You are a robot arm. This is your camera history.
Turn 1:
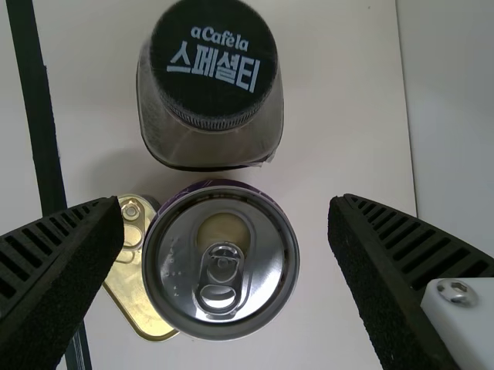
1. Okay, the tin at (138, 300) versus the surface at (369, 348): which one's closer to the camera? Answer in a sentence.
Of the tin at (138, 300) and the surface at (369, 348), the shallower in depth is the tin at (138, 300).
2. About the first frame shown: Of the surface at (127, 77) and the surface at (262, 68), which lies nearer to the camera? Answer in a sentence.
For the surface at (127, 77) versus the surface at (262, 68), closer to the camera is the surface at (262, 68).
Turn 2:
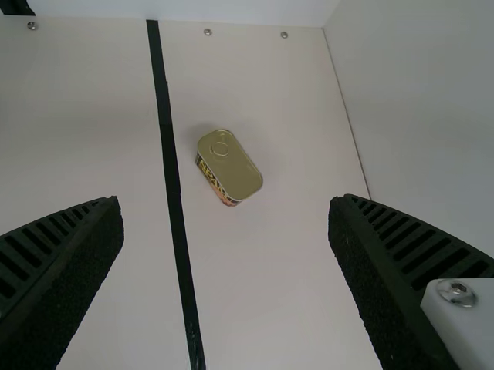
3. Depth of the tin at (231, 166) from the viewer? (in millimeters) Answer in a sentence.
Relative to the camera, the tin at (231, 166) sits at a depth of 401 millimeters.
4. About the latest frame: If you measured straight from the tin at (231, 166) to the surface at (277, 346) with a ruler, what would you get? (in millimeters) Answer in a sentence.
Between the tin at (231, 166) and the surface at (277, 346), the distance is 245 millimeters.
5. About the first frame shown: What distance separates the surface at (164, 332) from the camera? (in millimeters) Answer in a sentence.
By my estimate, the surface at (164, 332) is 206 millimeters from the camera.
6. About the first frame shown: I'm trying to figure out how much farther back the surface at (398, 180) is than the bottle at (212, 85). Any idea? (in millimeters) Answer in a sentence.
The additional distance from the camera to the surface at (398, 180), beyond the bottle at (212, 85), is 188 millimeters.
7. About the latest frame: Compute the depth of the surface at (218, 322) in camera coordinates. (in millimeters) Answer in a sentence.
The depth of the surface at (218, 322) is 387 millimeters.
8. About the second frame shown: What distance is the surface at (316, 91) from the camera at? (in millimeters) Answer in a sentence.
The range from the camera to the surface at (316, 91) is 534 millimeters.
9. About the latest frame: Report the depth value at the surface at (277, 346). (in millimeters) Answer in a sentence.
By my estimate, the surface at (277, 346) is 397 millimeters from the camera.
